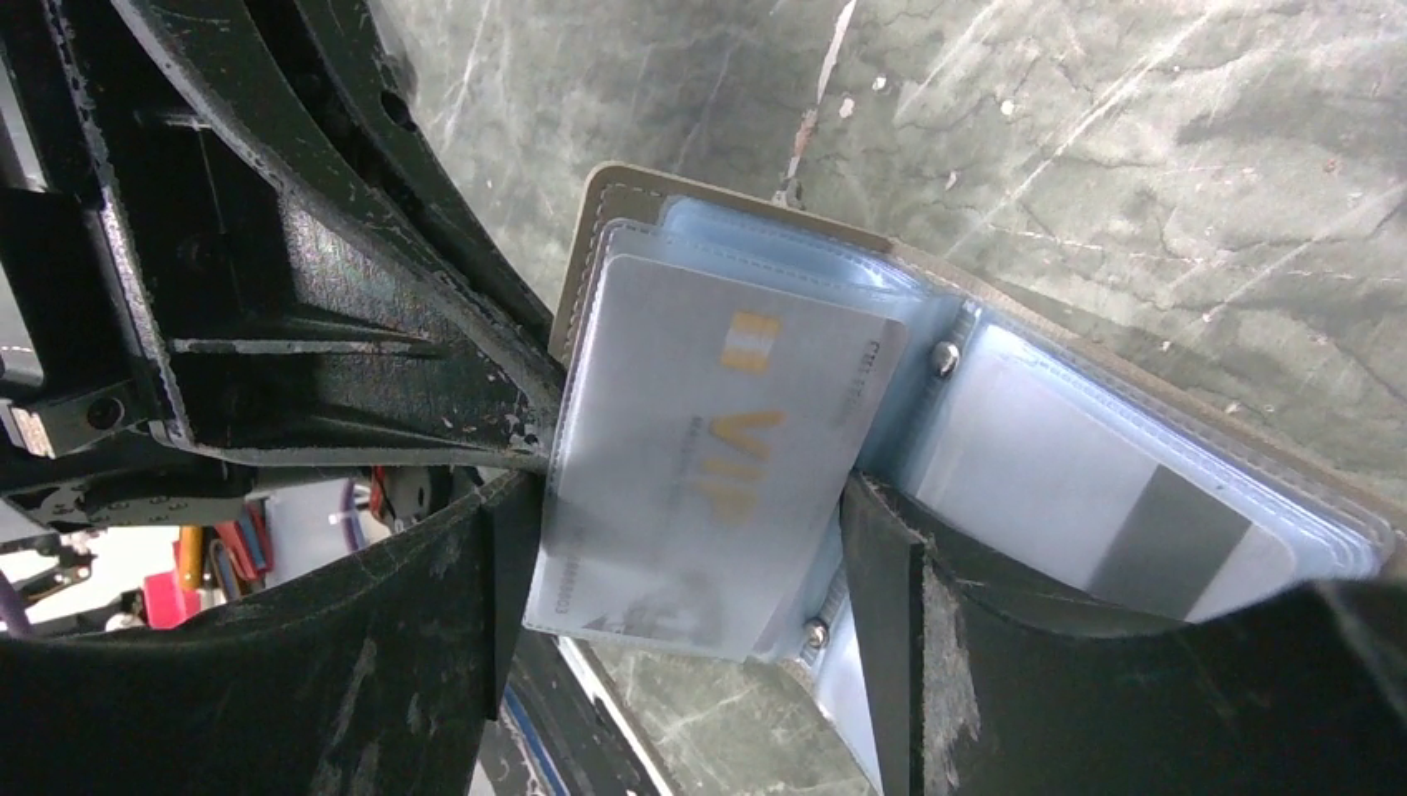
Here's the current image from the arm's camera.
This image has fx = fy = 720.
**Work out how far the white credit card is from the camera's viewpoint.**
12.3 centimetres or so.

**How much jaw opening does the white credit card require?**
About 5.3 centimetres.

